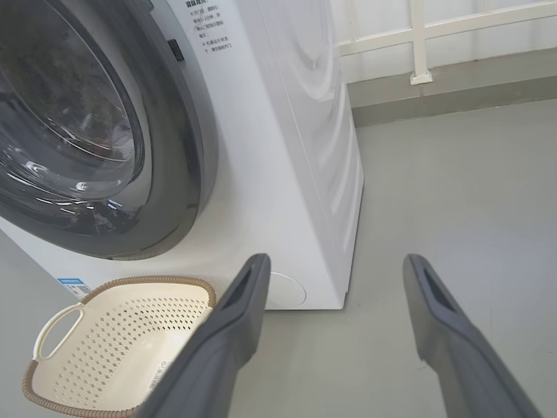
Of the spot at (x=458, y=47) and the spot at (x=204, y=16), the one nearer the lens is the spot at (x=204, y=16).
The camera is separated from the spot at (x=52, y=188) by 20.5 in.
In camera coordinates, the spot at (x=181, y=200) has a depth of 16.0 in.
From the viewpoint of this photo, the spot at (x=142, y=169) is 16.0 in away.
The spot at (x=303, y=373) appears at a camera distance of 20.0 in.
Looking through the camera, the spot at (x=117, y=375) is about 25.0 in away.
